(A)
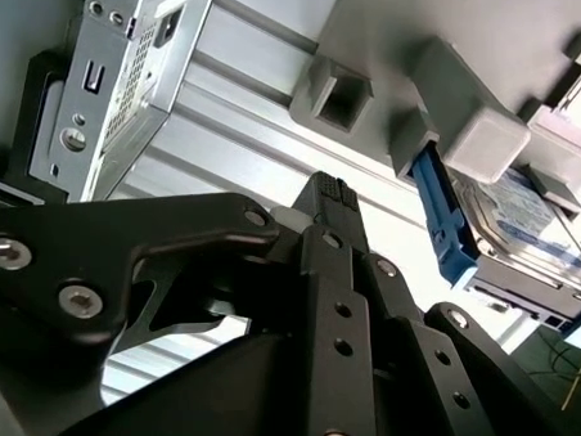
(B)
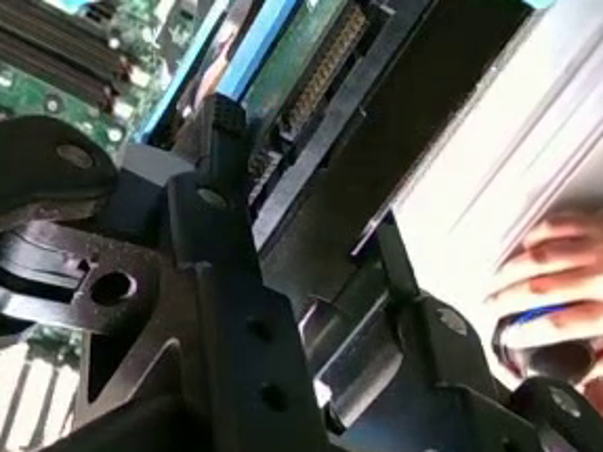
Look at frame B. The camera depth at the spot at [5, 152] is 0.10m.
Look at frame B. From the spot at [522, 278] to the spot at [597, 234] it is 0.05m.
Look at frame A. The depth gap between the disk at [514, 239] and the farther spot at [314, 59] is 0.09m.
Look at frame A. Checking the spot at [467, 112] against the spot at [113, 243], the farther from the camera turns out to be the spot at [467, 112].
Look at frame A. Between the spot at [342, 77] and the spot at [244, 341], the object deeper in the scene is the spot at [342, 77].
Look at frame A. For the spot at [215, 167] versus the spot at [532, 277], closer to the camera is the spot at [532, 277].
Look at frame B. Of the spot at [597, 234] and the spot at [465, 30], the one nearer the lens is the spot at [465, 30].
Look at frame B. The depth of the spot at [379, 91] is 0.13m.
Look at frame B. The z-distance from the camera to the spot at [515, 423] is 0.10m.
